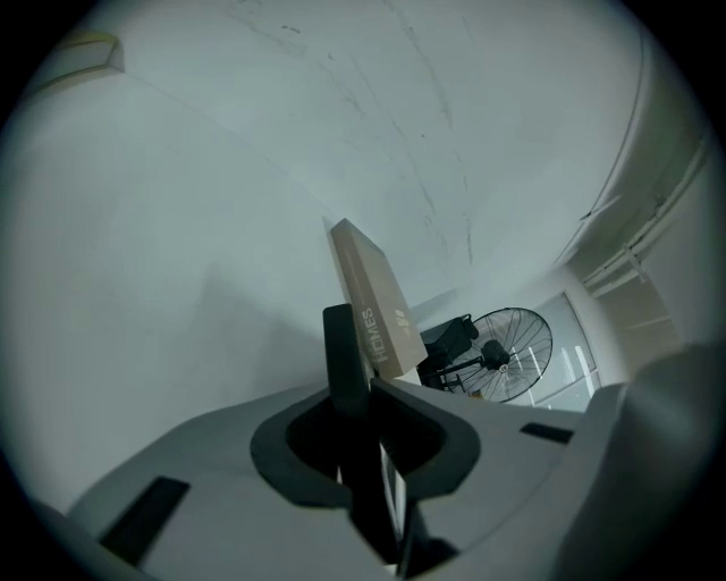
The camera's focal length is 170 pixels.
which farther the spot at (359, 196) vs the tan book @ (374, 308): spot at (359, 196)
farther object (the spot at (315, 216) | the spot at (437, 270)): spot at (437, 270)
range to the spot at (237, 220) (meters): 0.148
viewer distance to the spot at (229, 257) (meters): 0.128
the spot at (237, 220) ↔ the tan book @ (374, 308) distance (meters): 0.200
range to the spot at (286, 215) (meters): 0.223
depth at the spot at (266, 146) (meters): 0.212
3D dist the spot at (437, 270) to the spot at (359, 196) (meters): 0.545
